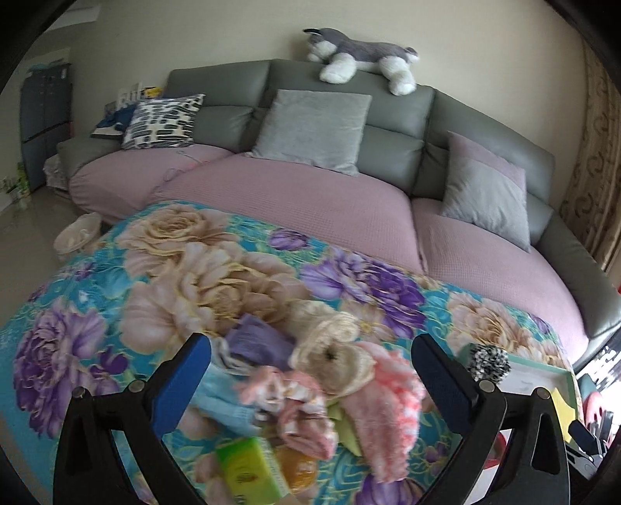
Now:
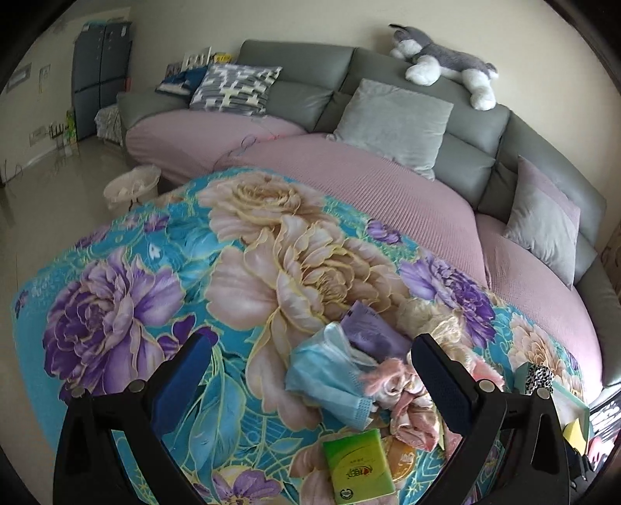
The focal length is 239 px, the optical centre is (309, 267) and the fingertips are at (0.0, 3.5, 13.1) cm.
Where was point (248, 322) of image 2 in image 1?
[151, 346]
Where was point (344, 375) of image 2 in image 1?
[225, 386]
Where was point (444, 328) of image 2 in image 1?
[329, 329]
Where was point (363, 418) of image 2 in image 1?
[246, 426]
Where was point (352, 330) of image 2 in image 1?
[234, 343]
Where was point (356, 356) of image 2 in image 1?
[234, 367]
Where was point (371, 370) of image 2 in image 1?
[243, 379]
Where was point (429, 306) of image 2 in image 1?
[320, 307]
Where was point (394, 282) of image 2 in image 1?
[294, 288]
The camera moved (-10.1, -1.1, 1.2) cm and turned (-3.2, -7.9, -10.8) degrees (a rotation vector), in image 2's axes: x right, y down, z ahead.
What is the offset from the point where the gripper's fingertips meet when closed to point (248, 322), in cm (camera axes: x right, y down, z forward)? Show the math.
In image 1: (151, 346)
Lens distortion: too large to triangulate
Depth by eye ≈ 24.3 cm
Right of the camera ≈ -6.5 cm
Down from the camera ≈ 5.8 cm
Offset = (right, down, depth) - fingertips = (-6.5, 5.8, 24.3) - (0.0, 3.5, 13.1) = (-6.5, 2.3, 11.2) cm
Between the fingers? no
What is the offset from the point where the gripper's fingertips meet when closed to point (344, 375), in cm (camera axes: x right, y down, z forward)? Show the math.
In image 1: (225, 386)
Lens distortion: too large to triangulate
Depth by eye ≈ 19.1 cm
Right of the camera ≈ 3.1 cm
Down from the camera ≈ 9.4 cm
Offset = (right, down, depth) - fingertips = (3.1, 9.4, 19.1) - (0.0, 3.5, 13.1) = (3.1, 5.9, 6.0) cm
Between the fingers? no
